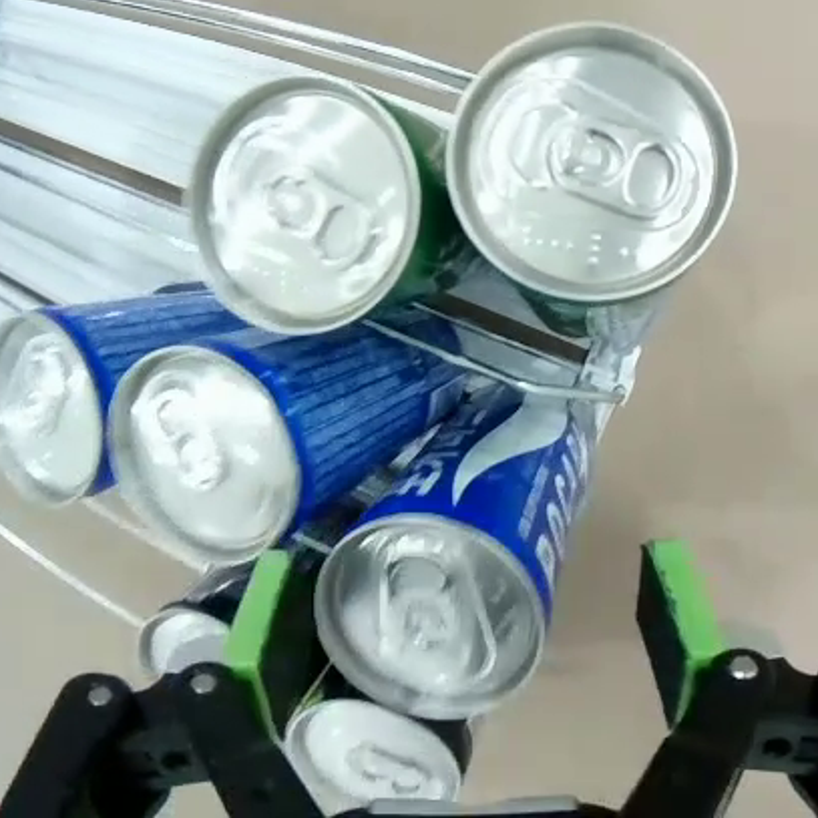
Input: Approaching the slim blue can at pixel <435, 595> to sweep it apart from the grey can at pixel <589, 149>: come at it from the left or right, in camera terms?
Output: right
Input: Suppose the grey can at pixel <589, 149> and the slim blue can at pixel <435, 595> swapped spots. In the image, which side of the grey can at pixel <589, 149> would the slim blue can at pixel <435, 595> then be on: right or left?
Output: right
